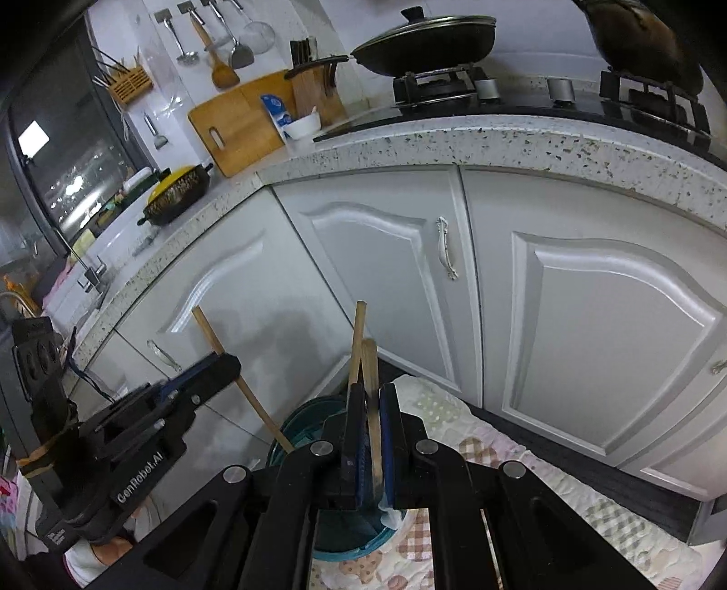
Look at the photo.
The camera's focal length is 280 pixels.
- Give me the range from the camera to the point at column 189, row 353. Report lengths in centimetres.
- 54.0 centimetres
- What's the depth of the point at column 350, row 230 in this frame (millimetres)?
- 500 millimetres
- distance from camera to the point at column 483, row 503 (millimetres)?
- 62 millimetres
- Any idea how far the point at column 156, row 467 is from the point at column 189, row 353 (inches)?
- 21.7 inches
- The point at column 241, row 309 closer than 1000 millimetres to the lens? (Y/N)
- Y
